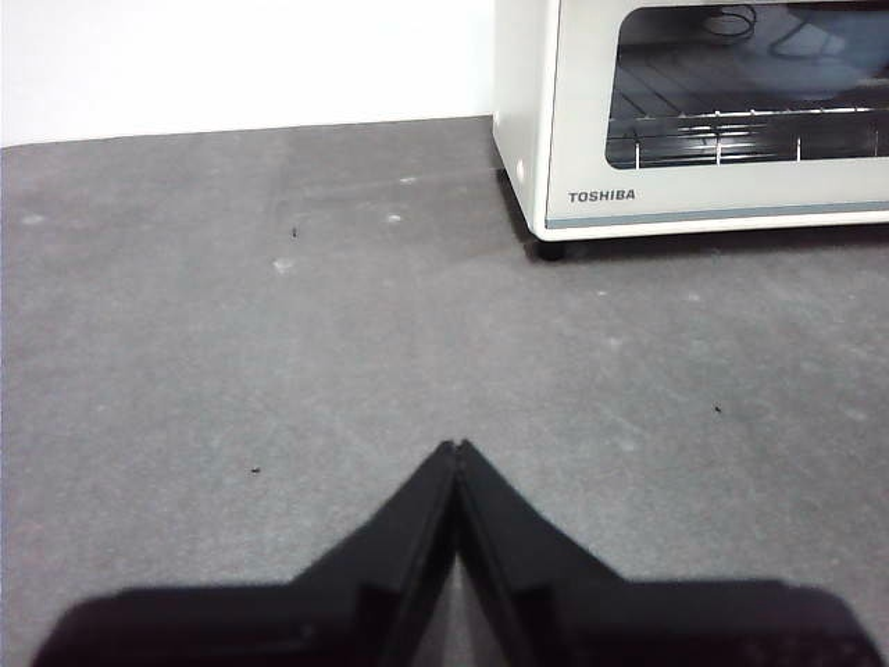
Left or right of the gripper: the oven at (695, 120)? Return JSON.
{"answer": "right"}
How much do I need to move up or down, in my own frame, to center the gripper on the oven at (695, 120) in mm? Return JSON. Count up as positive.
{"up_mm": 59}
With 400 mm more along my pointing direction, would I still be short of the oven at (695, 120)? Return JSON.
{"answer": false}
